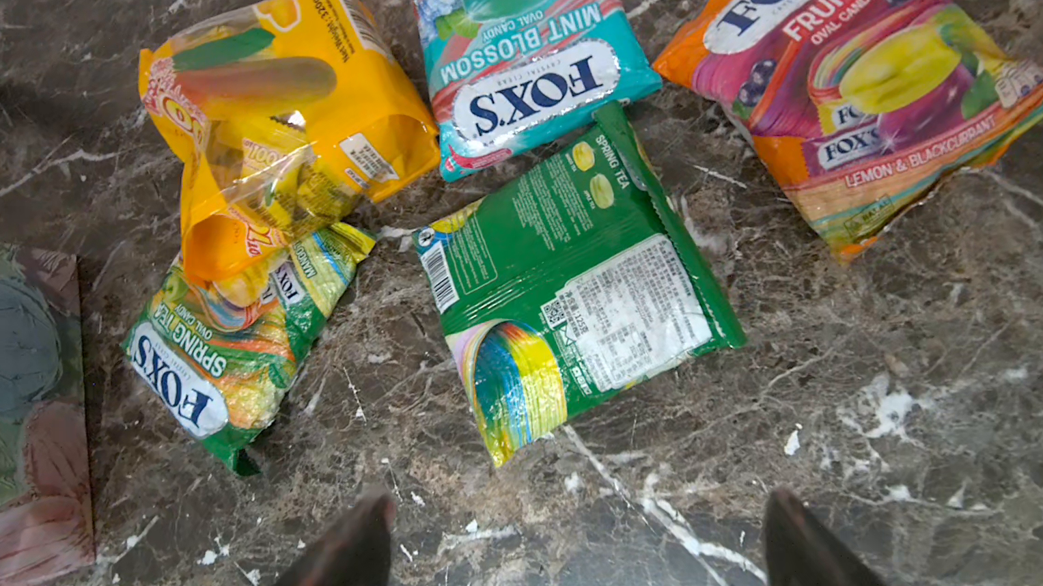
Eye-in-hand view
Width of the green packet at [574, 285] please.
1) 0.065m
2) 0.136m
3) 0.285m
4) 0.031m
2)
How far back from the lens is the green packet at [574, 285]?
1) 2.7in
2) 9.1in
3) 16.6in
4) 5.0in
2)
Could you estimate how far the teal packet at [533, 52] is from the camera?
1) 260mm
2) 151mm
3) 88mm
1)
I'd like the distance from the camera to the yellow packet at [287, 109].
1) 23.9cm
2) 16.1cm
1)
